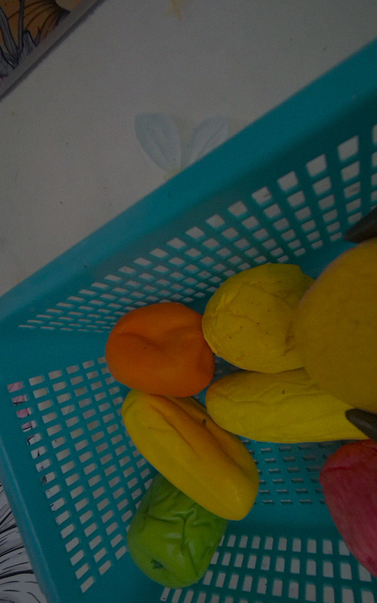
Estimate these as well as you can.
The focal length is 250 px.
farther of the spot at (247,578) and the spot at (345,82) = spot at (247,578)
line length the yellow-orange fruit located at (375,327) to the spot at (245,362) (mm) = 83
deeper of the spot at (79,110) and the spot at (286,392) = spot at (79,110)
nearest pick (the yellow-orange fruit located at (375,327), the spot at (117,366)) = yellow-orange fruit located at (375,327)
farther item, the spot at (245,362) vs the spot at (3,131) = spot at (3,131)
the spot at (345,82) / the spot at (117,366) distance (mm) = 164
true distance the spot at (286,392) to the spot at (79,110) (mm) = 312
